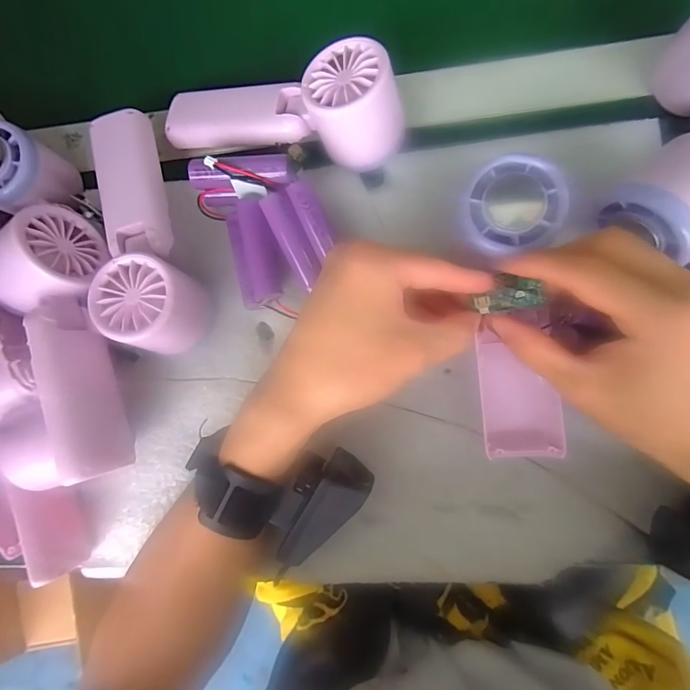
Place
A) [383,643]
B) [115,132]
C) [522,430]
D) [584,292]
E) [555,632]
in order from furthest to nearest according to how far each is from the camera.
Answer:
1. [383,643]
2. [555,632]
3. [115,132]
4. [522,430]
5. [584,292]

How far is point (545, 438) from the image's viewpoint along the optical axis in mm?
238

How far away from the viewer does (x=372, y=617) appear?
0.354m

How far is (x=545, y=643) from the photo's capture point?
0.311 metres

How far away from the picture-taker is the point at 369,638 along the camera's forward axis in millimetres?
348

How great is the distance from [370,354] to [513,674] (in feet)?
0.862

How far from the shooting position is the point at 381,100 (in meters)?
0.236

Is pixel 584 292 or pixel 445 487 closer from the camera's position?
pixel 584 292

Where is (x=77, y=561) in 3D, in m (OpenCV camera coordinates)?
(-0.180, 0.145, 0.272)

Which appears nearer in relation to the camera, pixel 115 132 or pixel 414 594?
pixel 115 132

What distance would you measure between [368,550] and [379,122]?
0.268 m

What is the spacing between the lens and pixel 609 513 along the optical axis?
0.782 ft

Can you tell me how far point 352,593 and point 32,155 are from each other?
424mm

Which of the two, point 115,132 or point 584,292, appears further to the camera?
point 115,132

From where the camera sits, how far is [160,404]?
0.915ft

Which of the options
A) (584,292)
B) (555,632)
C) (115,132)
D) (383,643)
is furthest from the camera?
(383,643)

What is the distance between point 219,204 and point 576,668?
41.2cm

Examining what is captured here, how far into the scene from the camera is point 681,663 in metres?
0.294

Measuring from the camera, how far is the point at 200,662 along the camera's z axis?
0.235m

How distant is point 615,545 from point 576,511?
0.026 m

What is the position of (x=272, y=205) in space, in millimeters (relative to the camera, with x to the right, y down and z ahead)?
(-45, -87, 253)

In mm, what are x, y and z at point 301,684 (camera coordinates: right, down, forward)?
(-37, 287, 342)

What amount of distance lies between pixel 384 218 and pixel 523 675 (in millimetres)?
326
